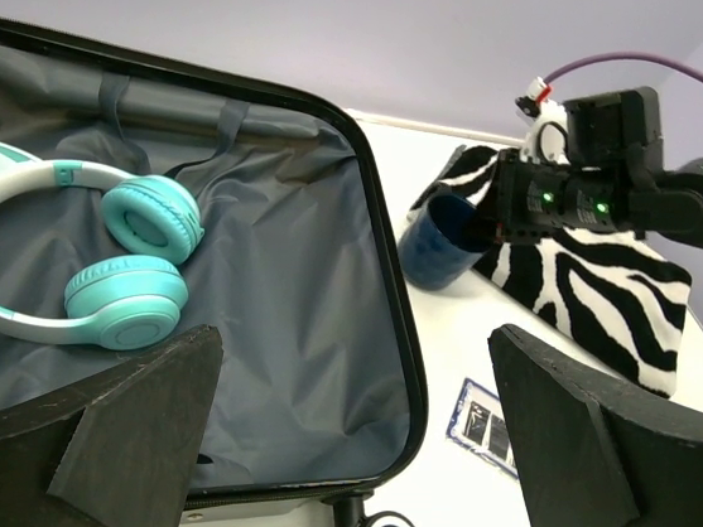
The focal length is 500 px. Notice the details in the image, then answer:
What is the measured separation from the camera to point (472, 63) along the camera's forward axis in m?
0.750

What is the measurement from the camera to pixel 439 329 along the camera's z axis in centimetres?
56.0

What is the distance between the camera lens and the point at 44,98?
0.474 meters

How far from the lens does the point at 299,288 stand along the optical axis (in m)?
0.494

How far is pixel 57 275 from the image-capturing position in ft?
1.386

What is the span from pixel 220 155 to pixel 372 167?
164 millimetres

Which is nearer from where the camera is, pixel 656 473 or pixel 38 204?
pixel 656 473

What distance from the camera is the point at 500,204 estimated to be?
0.490 m

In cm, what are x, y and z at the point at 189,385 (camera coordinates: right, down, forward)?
(-4.1, 3.1, 12.7)

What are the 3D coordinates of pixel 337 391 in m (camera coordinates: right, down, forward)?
(-0.012, 0.114, 0.437)

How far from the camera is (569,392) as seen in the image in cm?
9.0

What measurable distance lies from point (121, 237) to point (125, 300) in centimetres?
10.6

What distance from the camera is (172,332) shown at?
1.412 ft

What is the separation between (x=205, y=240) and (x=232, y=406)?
0.561 ft

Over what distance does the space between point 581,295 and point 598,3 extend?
1.428 feet

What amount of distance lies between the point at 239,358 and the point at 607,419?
0.391m

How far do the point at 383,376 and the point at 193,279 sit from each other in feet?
0.655

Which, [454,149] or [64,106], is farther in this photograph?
[454,149]

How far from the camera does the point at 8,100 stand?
47.0 centimetres

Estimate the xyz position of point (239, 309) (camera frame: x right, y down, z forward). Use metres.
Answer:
(-0.105, 0.043, 0.466)

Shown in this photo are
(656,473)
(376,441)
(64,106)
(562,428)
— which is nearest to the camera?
(656,473)

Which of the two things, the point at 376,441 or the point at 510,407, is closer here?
the point at 510,407

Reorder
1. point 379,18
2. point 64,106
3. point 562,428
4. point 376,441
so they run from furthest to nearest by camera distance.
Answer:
point 379,18, point 64,106, point 376,441, point 562,428
